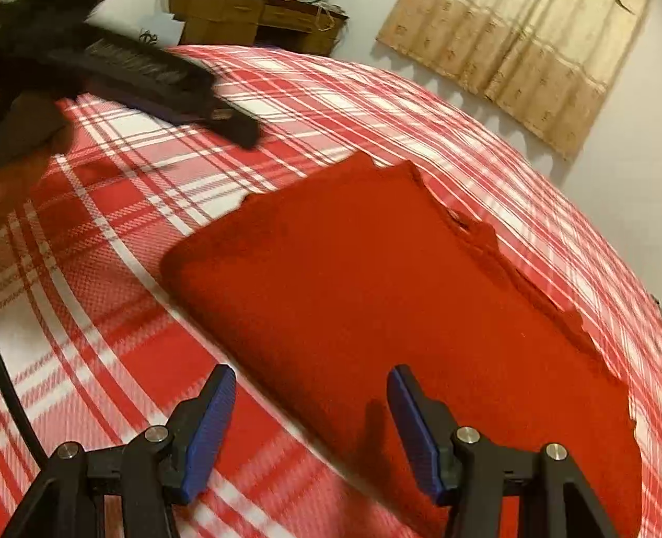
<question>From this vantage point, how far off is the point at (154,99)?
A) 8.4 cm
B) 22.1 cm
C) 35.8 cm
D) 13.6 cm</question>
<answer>A</answer>
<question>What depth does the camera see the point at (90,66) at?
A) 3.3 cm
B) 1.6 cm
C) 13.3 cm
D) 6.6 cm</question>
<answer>D</answer>
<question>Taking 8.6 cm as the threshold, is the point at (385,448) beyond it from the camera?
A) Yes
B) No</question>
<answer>A</answer>
